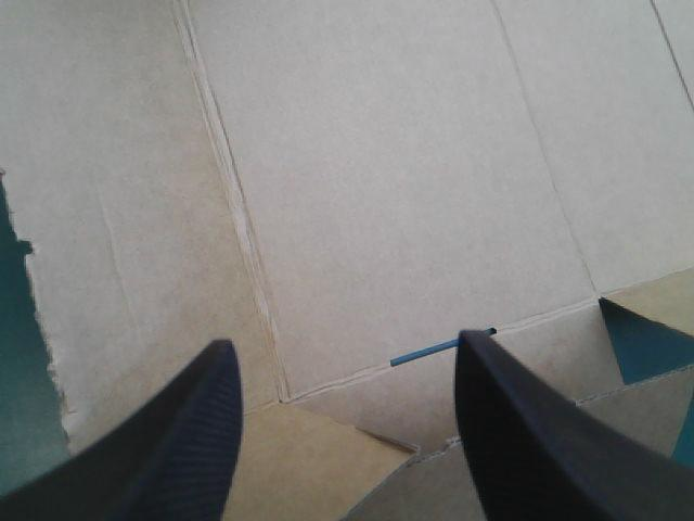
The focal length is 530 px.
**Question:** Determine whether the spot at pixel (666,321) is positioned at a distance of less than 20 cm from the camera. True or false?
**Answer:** false

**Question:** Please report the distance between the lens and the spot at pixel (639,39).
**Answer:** 32.5 cm

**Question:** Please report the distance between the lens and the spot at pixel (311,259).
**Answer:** 28.6 cm

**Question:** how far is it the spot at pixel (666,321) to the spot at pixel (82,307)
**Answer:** 26.0 cm

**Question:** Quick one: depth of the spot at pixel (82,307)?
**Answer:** 21.9 cm

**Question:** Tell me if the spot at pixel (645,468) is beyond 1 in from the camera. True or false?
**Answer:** true

